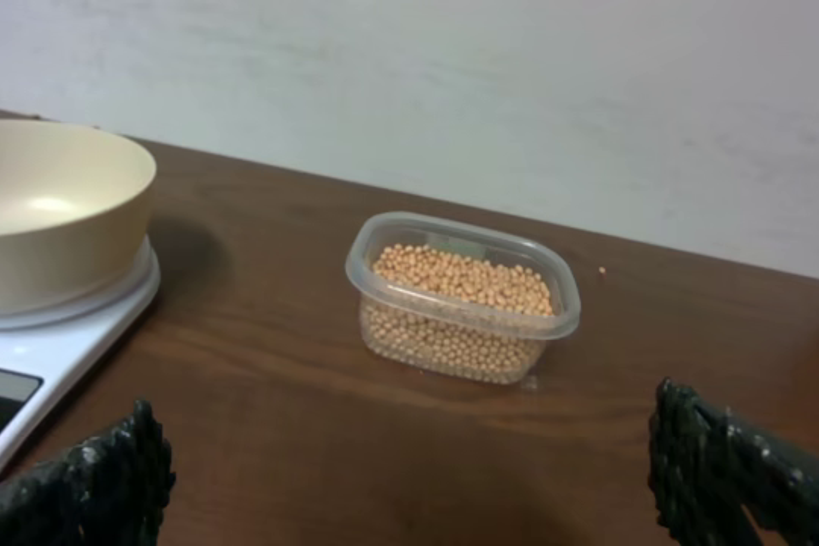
In the image, the sideways direction toward the scale at (0, 364) for the gripper is left.
For the bowl at (34, 207) versus the scale at (0, 364) in the camera frame, the vertical direction is up.
The bowl at (34, 207) is, relative to the gripper in this image, on the left.
